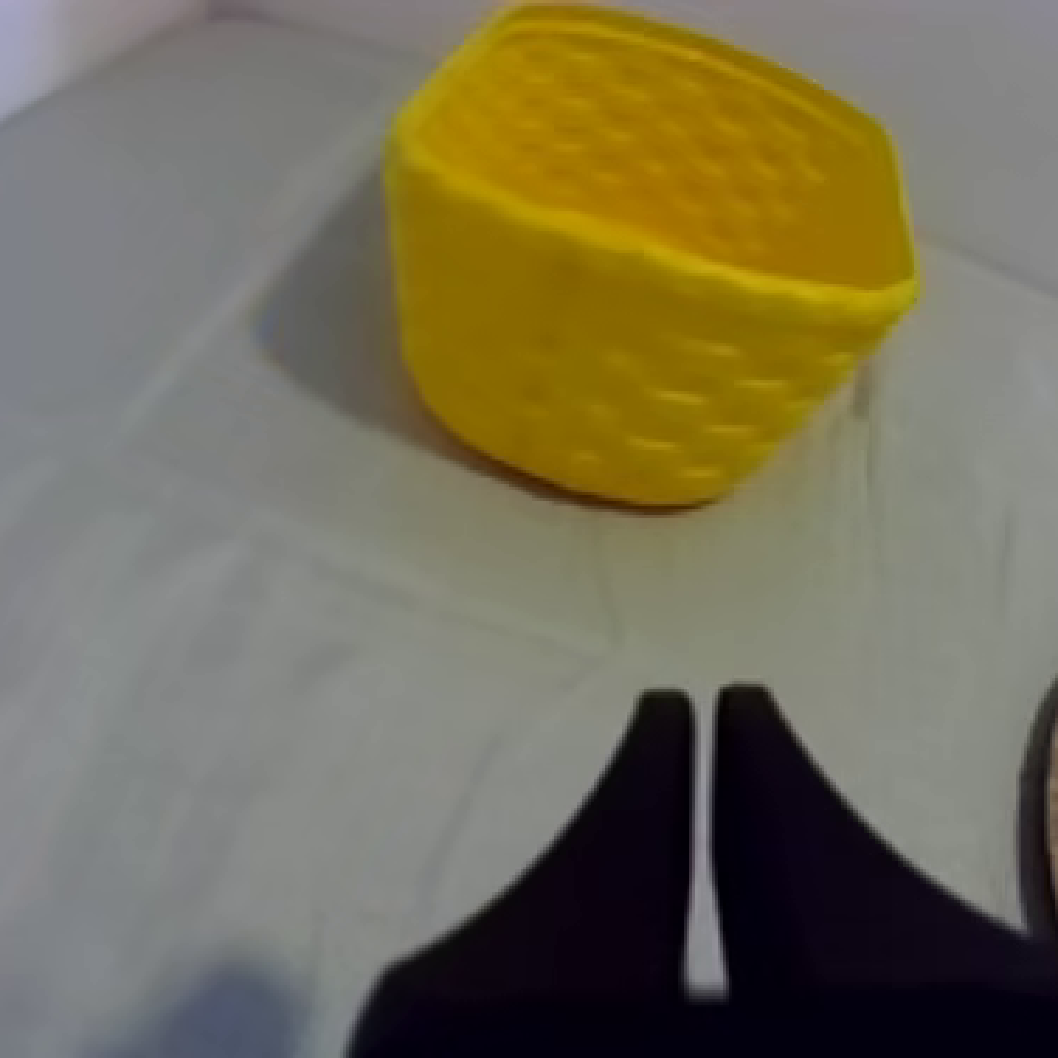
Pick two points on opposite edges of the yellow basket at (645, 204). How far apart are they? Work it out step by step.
Physical size ~ 17.9 cm
Opposite edges: (387, 160), (863, 356)
Size in pixels = sqrt((863 - 387)**2 + (356 - 160)**2) = 515 px
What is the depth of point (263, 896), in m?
0.275
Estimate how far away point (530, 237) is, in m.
0.334
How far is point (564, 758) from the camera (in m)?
0.341
